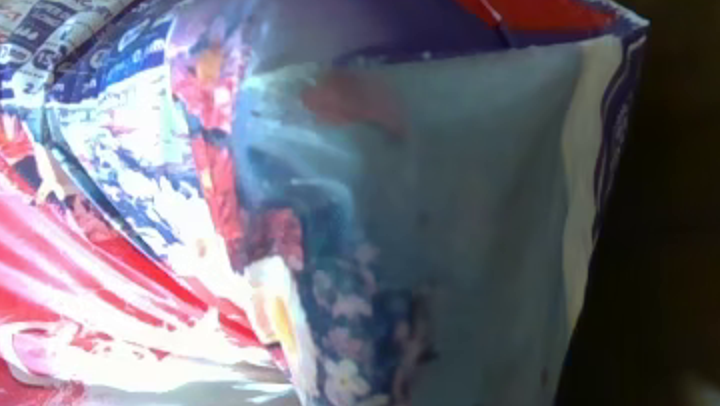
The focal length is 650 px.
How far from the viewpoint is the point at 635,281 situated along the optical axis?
9.5 centimetres

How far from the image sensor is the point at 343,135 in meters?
0.055

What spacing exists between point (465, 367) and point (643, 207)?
45mm

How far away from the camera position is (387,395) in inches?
2.39

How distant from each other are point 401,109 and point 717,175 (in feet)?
0.170

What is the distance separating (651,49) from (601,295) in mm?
38

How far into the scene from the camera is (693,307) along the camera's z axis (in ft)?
0.294

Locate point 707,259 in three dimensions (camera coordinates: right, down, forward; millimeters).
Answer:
(48, 8, 86)

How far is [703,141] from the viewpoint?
0.083 metres

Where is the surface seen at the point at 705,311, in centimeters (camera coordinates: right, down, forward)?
(4.9, 1.5, 8.8)

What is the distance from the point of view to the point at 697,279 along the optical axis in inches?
3.47

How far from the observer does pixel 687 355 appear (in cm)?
9.2

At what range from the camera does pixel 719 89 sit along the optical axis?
80 millimetres

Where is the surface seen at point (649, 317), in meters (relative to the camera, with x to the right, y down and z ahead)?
(0.043, 0.017, 0.095)

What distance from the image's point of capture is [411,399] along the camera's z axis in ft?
0.200
